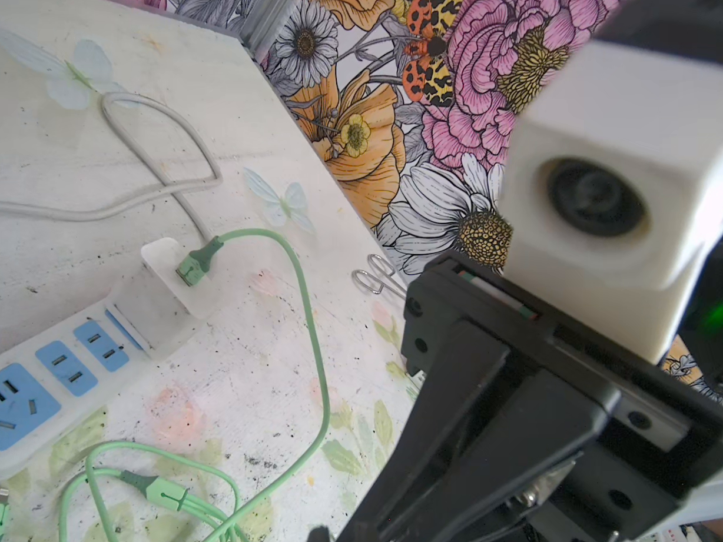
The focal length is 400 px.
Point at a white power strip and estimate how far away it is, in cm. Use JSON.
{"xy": [6, 408], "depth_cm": 20.8}
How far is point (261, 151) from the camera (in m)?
0.554
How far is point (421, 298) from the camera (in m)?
0.142
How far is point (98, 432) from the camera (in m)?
0.257
